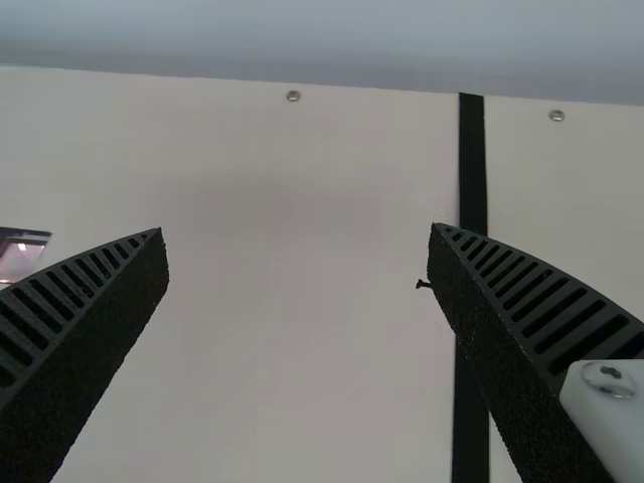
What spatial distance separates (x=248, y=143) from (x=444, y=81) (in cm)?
22.4

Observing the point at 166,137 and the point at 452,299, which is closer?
the point at 452,299

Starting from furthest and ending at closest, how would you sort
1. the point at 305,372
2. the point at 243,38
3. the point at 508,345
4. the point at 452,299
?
the point at 243,38 > the point at 305,372 > the point at 452,299 > the point at 508,345

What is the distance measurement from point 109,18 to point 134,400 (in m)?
0.40

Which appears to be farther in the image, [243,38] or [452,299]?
[243,38]

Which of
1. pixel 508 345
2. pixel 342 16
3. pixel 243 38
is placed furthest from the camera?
pixel 243 38

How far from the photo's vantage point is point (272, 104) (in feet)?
1.32

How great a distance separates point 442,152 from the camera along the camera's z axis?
1.189ft

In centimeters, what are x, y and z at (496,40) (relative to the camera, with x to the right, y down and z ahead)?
(16.9, -19.5, 38.2)

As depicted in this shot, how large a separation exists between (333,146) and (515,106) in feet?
0.60

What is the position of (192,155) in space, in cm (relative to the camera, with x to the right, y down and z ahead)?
(-12.5, -8.2, 38.0)

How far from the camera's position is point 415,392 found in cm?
27.7

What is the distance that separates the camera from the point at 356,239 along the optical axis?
33.0 centimetres

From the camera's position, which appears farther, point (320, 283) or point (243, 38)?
point (243, 38)

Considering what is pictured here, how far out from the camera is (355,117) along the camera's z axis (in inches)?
15.22

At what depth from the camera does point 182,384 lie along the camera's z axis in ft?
0.95

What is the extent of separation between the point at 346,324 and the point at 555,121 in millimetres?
276

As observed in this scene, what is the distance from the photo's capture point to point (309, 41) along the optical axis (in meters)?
0.41

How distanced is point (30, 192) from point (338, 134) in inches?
11.80

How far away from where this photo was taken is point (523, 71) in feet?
1.32

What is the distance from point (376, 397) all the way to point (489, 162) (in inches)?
8.91

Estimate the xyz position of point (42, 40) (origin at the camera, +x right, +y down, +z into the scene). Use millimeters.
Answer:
(-336, -240, 469)

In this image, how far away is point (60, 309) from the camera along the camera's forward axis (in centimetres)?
8.2
